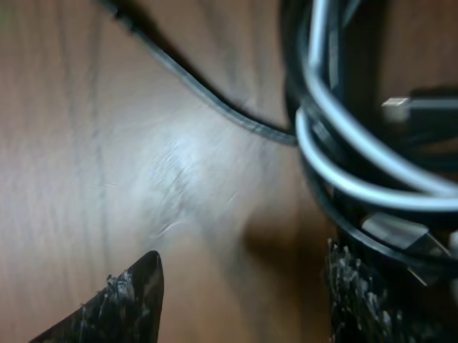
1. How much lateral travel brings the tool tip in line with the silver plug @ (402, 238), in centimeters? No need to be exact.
right: 5
